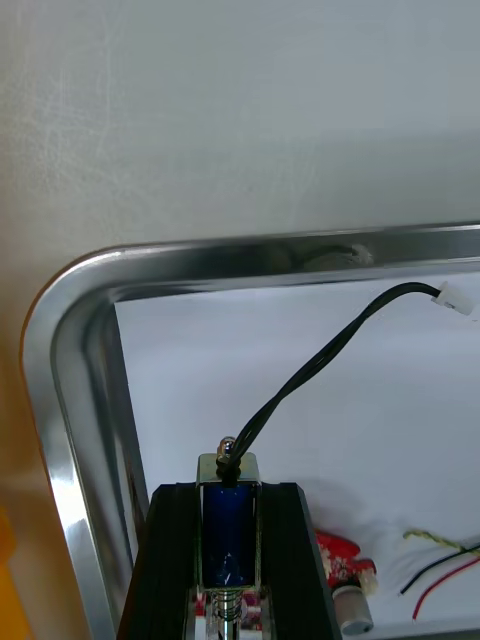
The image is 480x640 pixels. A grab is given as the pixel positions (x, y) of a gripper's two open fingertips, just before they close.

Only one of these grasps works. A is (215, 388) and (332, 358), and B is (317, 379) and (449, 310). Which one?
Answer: A

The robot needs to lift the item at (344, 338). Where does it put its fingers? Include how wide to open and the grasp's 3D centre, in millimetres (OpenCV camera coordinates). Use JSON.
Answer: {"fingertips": [[221, 327], [282, 443]], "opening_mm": 53, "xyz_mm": [9, 29, 144]}

